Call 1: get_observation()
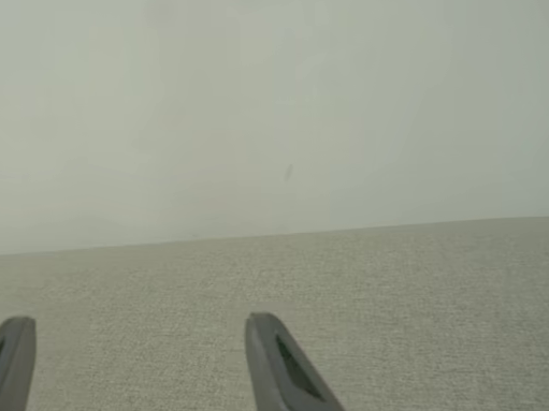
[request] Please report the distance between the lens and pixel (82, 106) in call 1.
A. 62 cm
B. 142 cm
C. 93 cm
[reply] A
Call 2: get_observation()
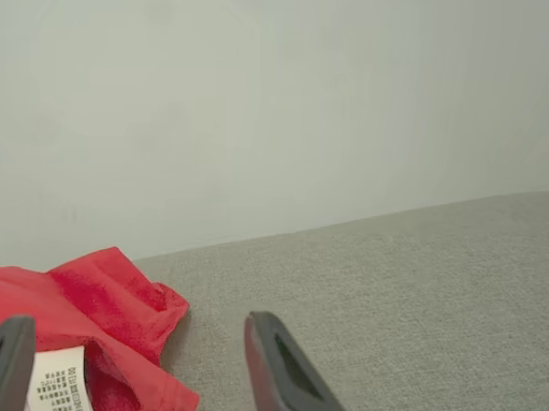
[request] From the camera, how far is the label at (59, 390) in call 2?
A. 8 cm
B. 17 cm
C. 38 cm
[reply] B
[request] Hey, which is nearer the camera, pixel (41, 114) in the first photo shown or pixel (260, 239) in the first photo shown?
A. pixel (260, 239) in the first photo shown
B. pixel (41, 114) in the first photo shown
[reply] A
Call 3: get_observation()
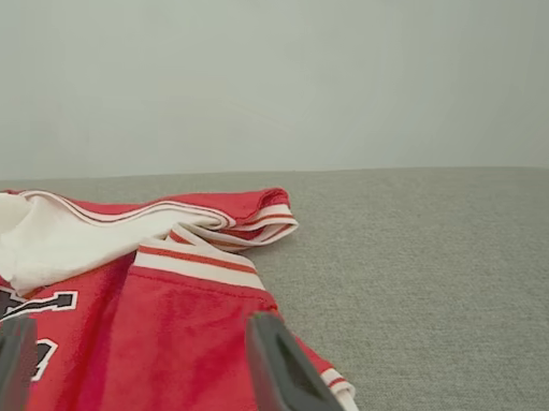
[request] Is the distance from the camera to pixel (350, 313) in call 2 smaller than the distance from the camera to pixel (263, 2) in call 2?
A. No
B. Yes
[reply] B
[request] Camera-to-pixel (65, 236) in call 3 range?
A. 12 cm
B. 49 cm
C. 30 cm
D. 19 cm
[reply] C
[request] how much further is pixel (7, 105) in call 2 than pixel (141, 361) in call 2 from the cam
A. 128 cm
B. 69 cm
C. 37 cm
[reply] C
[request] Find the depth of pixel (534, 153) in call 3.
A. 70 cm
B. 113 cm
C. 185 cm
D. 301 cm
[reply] A
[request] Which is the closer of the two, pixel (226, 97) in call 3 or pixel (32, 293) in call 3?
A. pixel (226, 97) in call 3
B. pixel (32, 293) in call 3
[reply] B
